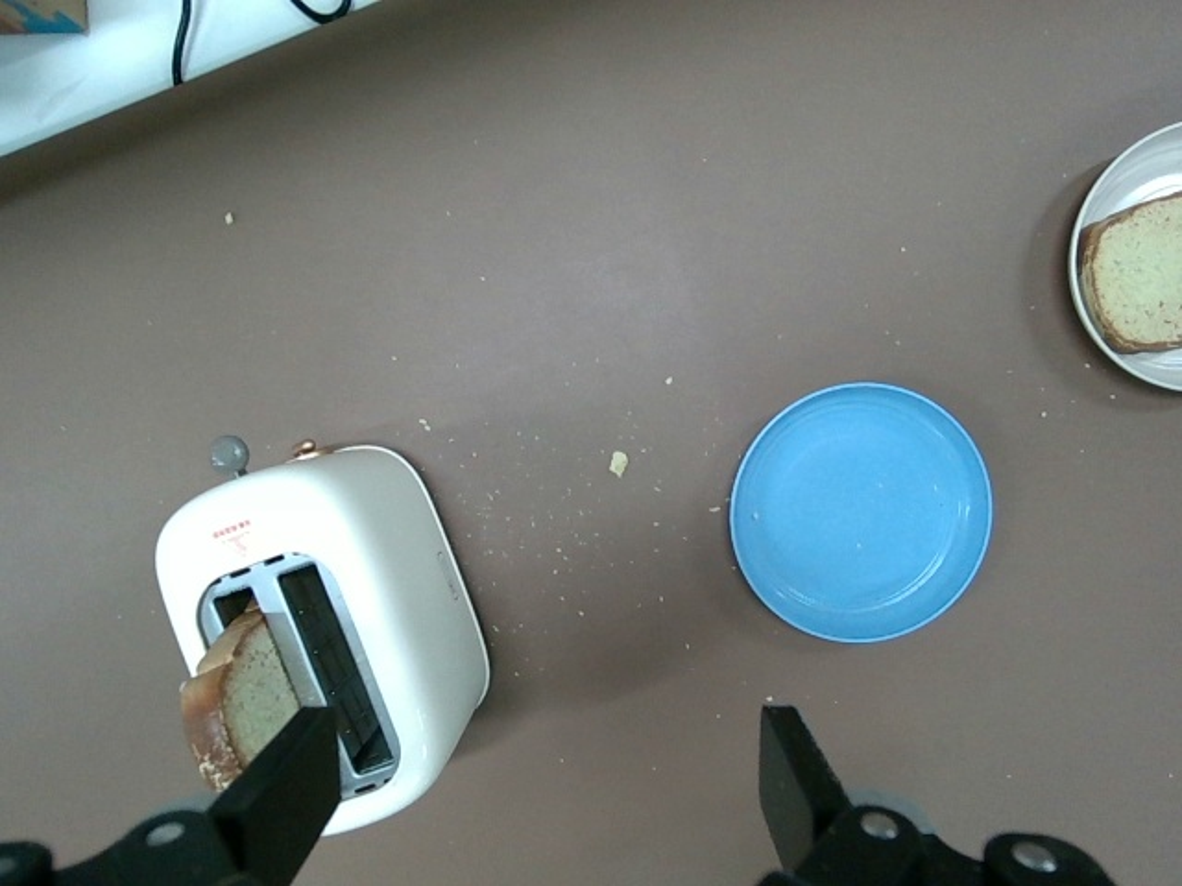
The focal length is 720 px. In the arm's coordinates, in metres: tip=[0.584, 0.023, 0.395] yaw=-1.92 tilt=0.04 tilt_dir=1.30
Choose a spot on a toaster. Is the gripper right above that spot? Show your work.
Toaster: pixel (325, 539)
Where the gripper would land: (607, 483)
Error right in the picture ≈ -0.157 m
Error up in the picture ≈ -0.009 m
Picture right, in the arm's axes = (cos(yaw), sin(yaw)) = (cos(-1.92), sin(-1.92)) = (-0.342, -0.940)
Picture up, in the arm's axes = (-sin(yaw), cos(yaw)) = (0.940, -0.342)
Move = error right × picture right + error up × picture up = -0.157 × (-0.342, -0.940) + (-0.009) × (0.940, -0.342) = (0.045, 0.151) m
Target = tip + move = (0.584, 0.023) + (0.045, 0.151) = (0.629, 0.174) m
Length of the move = √(0.045² + 0.151²) = 0.158 m
Lined up (within 0.02 m)? 0.158 ≥ 0.02, so no
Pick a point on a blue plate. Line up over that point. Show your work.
Blue plate: pixel (859, 499)
Where the gripper would land: (607, 483)
Error right in the picture ≈ 0.196 m
Error up in the picture ≈ -0.015 m
Picture right, in the arm's axes = (cos(yaw), sin(yaw)) = (cos(-1.92), sin(-1.92)) = (-0.342, -0.940)
Picture up, in the arm's axes = (-sin(yaw), cos(yaw)) = (0.940, -0.342)
Move = error right × picture right + error up × picture up = 0.196 × (-0.342, -0.940) + (-0.015) × (0.940, -0.342) = (-0.081, -0.179) m
Target = tip + move = (0.584, 0.023) + (-0.081, -0.179) = (0.503, -0.156) m
Length of the move = √((-0.081)² + (-0.179)²) = 0.196 m
Lined up already (within 0.02 m)? 0.196 ≥ 0.02, so no
